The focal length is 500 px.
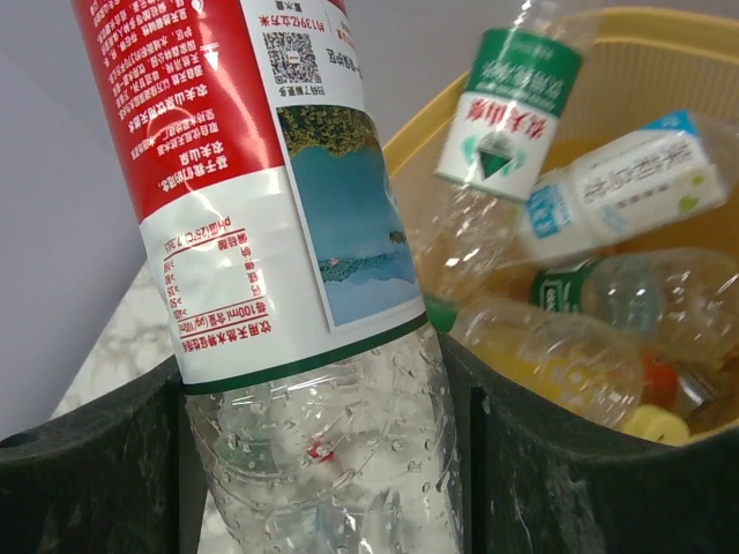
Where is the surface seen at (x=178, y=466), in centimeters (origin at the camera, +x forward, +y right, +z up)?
(10.2, -4.0, -4.0)

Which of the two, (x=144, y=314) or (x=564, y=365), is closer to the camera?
(x=564, y=365)

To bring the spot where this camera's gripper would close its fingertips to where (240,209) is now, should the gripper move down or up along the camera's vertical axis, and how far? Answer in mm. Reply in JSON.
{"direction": "up", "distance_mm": 32}

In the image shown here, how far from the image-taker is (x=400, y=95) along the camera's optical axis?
46.8 centimetres

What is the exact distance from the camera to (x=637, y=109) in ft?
1.166

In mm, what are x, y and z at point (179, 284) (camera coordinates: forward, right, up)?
(96, -37, -1)

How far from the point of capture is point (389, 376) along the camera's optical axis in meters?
0.100

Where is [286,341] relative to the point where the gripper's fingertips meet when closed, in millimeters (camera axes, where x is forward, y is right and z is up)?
(-57, -3, 8)

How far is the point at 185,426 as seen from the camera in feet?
0.350

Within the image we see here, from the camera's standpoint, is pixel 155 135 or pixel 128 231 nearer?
pixel 155 135

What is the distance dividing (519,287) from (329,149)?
302 millimetres

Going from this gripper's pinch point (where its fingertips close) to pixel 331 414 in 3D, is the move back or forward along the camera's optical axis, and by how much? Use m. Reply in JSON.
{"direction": "back", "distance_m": 0.053}

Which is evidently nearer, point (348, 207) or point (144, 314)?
point (348, 207)

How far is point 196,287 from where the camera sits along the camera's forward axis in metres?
0.094

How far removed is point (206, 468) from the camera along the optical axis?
4.19 inches

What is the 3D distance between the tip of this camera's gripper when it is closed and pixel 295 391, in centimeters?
5.5

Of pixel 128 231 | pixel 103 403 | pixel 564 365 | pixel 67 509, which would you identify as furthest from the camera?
pixel 128 231

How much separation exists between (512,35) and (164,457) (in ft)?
0.945

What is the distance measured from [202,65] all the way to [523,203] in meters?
0.254

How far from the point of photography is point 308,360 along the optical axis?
9.3 cm

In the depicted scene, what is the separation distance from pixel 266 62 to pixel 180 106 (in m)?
0.018

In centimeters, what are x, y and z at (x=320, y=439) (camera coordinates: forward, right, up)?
(9.5, -0.9, -3.1)

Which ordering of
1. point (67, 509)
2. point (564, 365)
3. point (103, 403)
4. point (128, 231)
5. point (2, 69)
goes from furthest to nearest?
point (128, 231)
point (2, 69)
point (564, 365)
point (103, 403)
point (67, 509)

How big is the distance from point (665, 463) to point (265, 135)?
3.05 inches

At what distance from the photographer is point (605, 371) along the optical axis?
0.242 metres

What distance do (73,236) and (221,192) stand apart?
797mm

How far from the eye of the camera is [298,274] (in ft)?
0.302
